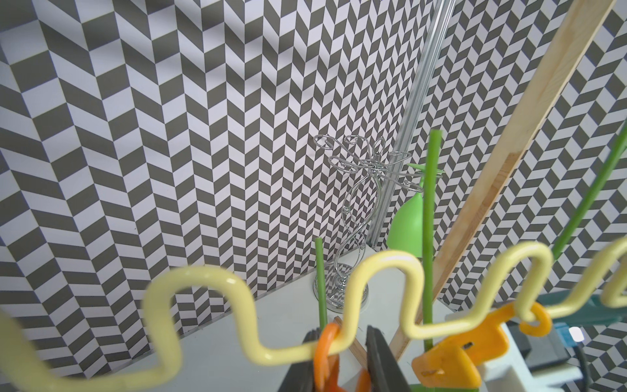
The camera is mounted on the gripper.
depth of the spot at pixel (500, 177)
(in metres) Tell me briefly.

Roughly 0.217 m from the viewpoint.

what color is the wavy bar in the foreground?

pale yellow

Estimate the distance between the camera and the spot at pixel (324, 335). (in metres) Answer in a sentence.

It's roughly 0.079 m from the lens.

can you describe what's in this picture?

a wavy pale yellow bar runs across the front with orange plastic pieces on it, and behind it are green sticks, a wire stand, a wooden beam and walls with a geometric pattern.

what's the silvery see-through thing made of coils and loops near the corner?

it's a decorative stand or sculpture made of bent wire.

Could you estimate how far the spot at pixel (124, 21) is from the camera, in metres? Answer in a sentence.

It's roughly 0.206 m from the lens.

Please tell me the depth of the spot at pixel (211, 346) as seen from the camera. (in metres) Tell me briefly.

Looks like 0.395 m.

